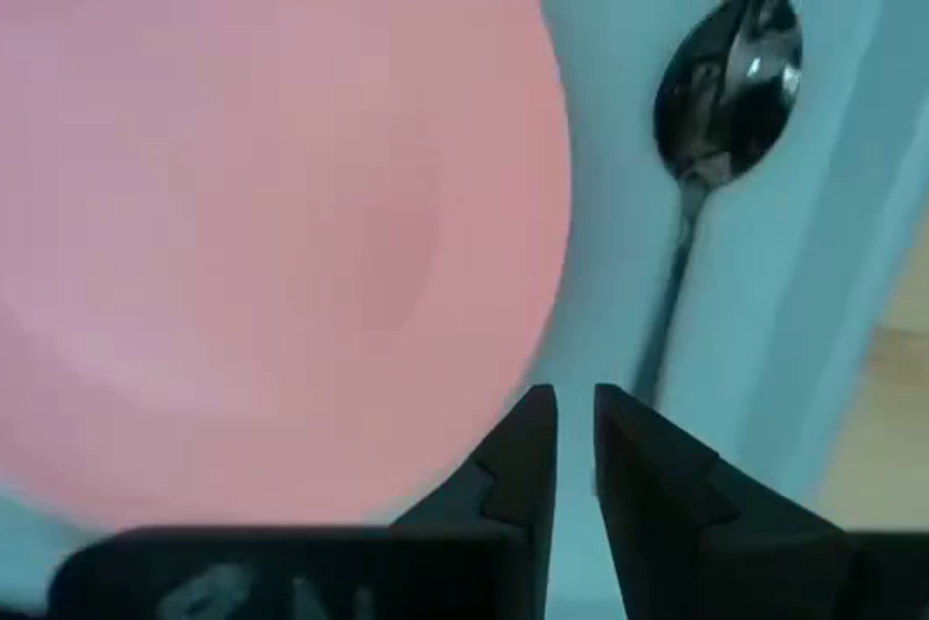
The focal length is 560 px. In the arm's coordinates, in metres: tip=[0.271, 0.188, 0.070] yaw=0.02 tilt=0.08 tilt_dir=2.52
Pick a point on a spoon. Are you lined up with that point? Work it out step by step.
Spoon: at (728, 78)
Where the gripper would land: (573, 298)
Offset right in the picture ≈ 0.040 m
Offset up in the picture ≈ 0.065 m
Picture right, in the arm's axes = (cos(yaw), sin(yaw)) = (cos(0.02), sin(0.02)) = (1.000, 0.020)
Picture up, in the arm's axes = (-sin(yaw), cos(yaw)) = (-0.020, 1.000)
Move = offset right * picture right + offset up * picture up = 0.040 * (1.000, 0.020) + 0.065 * (-0.020, 1.000) = (0.039, 0.066) m
Goal = tip + move = (0.271, 0.188) + (0.039, 0.066) = (0.310, 0.254) m
Length of the move = sqrt(0.039^2 + 0.066^2) = 0.077 m
Lined up (within 0.02 m)? 0.077 >= 0.02, so no
